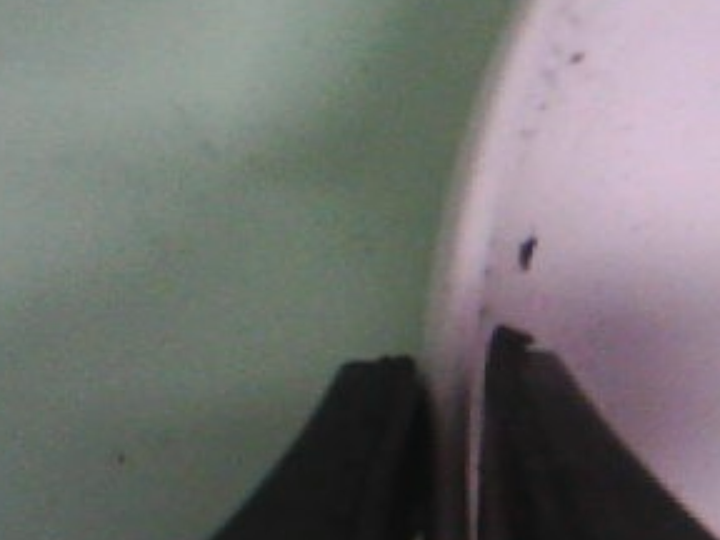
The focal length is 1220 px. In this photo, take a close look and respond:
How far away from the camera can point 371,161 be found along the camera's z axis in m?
0.157

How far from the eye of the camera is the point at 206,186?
14.9 cm

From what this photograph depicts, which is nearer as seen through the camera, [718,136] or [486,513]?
[486,513]

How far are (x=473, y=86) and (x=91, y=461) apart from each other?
67 mm

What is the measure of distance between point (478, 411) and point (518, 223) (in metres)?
0.033

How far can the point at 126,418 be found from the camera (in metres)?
0.146

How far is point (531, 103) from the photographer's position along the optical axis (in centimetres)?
14.6

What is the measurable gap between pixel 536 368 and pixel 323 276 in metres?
0.044

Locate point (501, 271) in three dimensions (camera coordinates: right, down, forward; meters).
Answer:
(0.017, 0.000, 0.147)

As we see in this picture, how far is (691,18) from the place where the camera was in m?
0.159

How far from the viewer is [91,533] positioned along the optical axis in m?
0.145

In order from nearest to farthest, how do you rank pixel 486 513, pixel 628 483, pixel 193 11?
pixel 628 483
pixel 486 513
pixel 193 11

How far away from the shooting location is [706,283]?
0.163 m

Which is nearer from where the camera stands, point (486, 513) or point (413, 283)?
point (486, 513)

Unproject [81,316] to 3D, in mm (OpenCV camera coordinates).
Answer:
(-32, 5, 144)

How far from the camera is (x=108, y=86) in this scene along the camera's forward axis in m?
0.145

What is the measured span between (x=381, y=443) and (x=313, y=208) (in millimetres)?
56

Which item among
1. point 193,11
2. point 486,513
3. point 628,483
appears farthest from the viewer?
point 193,11

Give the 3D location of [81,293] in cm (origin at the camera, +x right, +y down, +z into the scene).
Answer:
(-3.2, 0.3, 14.4)

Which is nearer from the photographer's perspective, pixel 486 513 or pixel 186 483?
pixel 486 513

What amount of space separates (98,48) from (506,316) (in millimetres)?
58

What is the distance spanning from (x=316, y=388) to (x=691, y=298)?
51 millimetres

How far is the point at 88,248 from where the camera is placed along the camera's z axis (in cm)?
14.4
